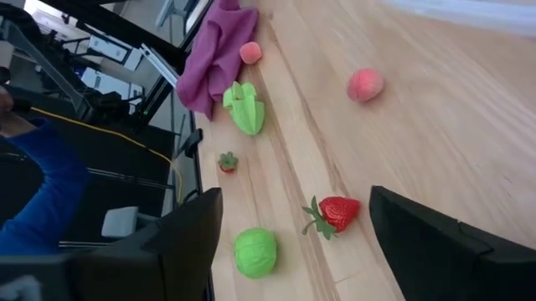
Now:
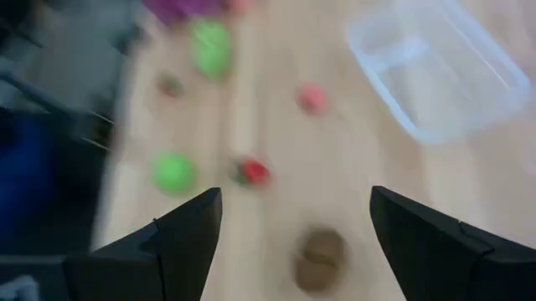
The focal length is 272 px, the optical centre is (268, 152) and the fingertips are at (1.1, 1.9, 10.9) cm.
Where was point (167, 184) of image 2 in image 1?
[247, 269]
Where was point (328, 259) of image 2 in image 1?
out of view
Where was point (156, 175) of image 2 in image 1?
[237, 260]
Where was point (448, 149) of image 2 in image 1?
out of view
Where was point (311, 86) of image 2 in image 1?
[362, 72]
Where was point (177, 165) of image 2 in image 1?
[251, 243]
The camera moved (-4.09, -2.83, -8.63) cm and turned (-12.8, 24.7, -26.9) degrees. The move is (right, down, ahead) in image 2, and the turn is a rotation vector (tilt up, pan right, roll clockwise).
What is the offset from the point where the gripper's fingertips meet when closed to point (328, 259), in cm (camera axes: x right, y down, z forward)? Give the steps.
In image 1: out of view, so can't triangulate
Depth ≈ 27.3 cm
Right of the camera ≈ 6.1 cm
Down from the camera ≈ 10.9 cm
From the fingertips = (right, down, depth) − fingertips = (6.1, 10.9, 27.3) − (1.1, 1.9, 10.9) = (5.0, 9.0, 16.4) cm
Between the fingers? no
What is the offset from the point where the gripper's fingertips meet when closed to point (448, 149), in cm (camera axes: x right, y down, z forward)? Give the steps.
In image 1: out of view, so can't triangulate
Depth ≈ 29.4 cm
Right of the camera = (x − centre x) × depth ÷ focal length = (448 − 268) × 29.4 ÷ 272 = 19.5 cm
Down from the camera = (y − centre y) × depth ÷ focal length = (149 − 152) × 29.4 ÷ 272 = -0.3 cm
From the fingertips = (right, down, depth) − fingertips = (19.5, -0.3, 29.4) − (1.1, 1.9, 10.9) = (18.4, -2.2, 18.5) cm
Between the fingers? no
